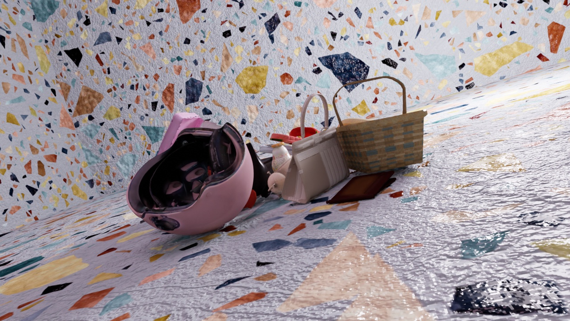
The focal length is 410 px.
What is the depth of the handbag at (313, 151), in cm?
82.9
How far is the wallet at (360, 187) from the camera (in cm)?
73.4
